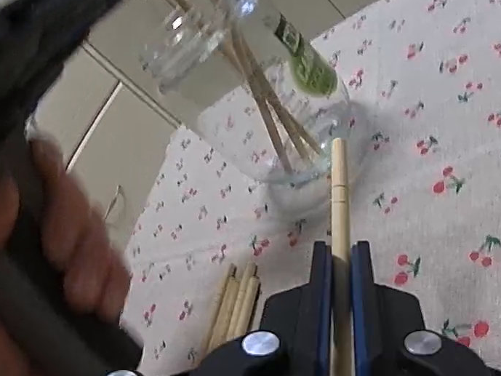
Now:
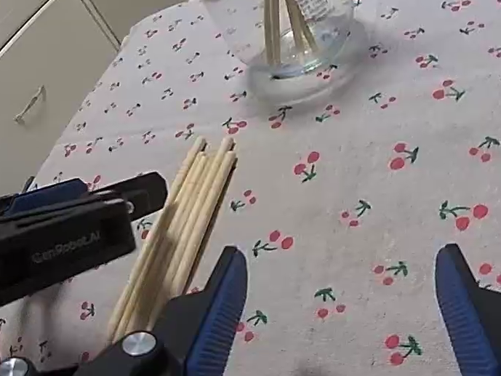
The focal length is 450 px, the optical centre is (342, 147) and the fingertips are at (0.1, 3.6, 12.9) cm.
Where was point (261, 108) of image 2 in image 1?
[281, 222]
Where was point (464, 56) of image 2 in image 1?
[464, 131]
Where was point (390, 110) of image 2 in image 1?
[393, 213]
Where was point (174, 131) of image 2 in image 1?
[210, 254]
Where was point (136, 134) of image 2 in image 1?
[180, 259]
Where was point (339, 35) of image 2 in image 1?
[344, 125]
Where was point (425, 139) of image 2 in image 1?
[426, 246]
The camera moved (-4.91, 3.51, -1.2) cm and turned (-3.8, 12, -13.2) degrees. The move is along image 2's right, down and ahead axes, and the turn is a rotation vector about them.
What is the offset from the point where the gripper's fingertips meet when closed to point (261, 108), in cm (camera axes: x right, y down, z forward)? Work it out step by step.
Match in image 1: (281, 222)
Lens distortion: small
Without the rotation = (281, 222) rotated by (3.8, -12, 13.2) degrees = (169, 167)
Parallax in x = 169 − 261 = -92 px
Pixels from centre = 169 − 342 = -173 px
Depth = (focal length × move right − pixels from centre × move ahead) / parallax = (450 × (-4.91) − (-173) × (-1.2)) / (-92) = (-2209.5 − 207.6) / (-92) = -2417.1 / (-92) = 26.3 cm
Right of the camera = (x − centre x) × depth / focal length = (261 − 342) × 26.3 / 450 = -4.7 cm
Down from the camera = (y − centre y) × depth / focal length = (108 − 147) × 26.3 / 450 = -2.3 cm
Offset = (right, down, depth) − fingertips = (-4.7, -2.3, 26.3) − (0.1, 3.6, 12.9) = (-4.8, -5.9, 13.4) cm
Between the fingers? no
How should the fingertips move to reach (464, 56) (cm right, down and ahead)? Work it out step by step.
Match in image 1: (464, 131)
Lens distortion: small
Without the rotation = (464, 131) rotated by (3.8, -12, 13.2) degrees = (372, 119)
Parallax in x = 372 − 464 = -92 px
Pixels from centre = 372 − 342 = 30 px
Depth = (focal length × move right − pixels from centre × move ahead) / parallax = (450 × (-4.91) − 30 × (-1.2)) / (-92) = (-2209.5 − (-36)) / (-92) = -2173.5 / (-92) = 23.6 cm
Right of the camera ≈ 6.6 cm
Down from the camera ≈ -5.0 cm
Offset = (right, down, depth) − fingertips = (6.6, -5.0, 23.6) − (0.1, 3.6, 12.9) = (6.5, -8.6, 10.7) cm
Between the fingers? no
